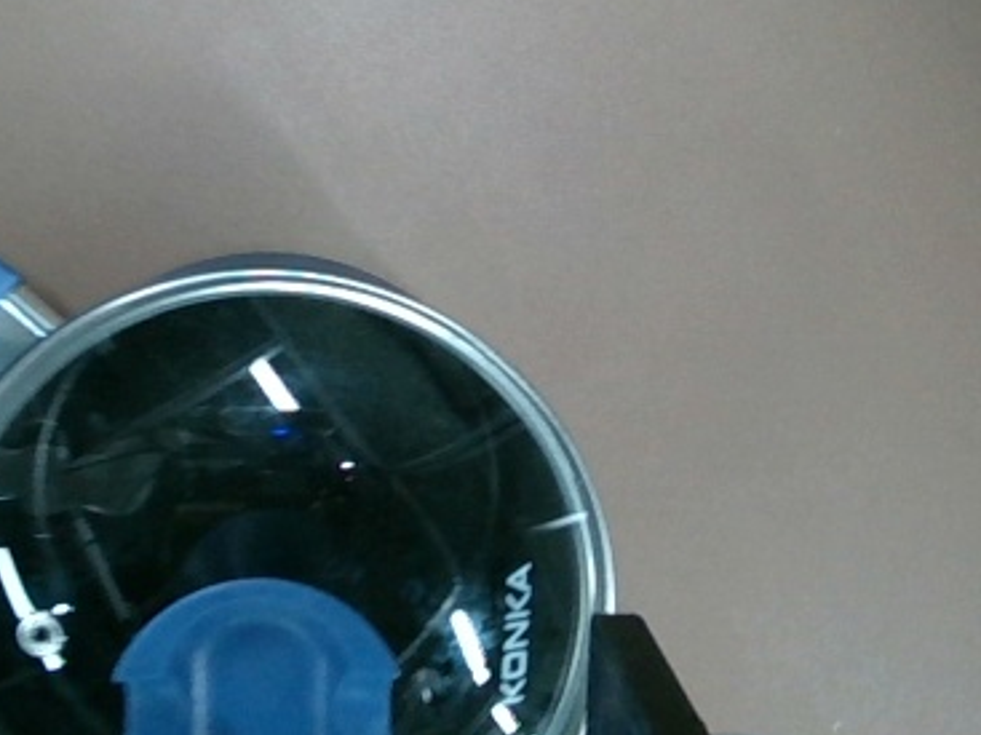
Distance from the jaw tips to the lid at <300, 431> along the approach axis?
Estimated 12.0 centimeters.

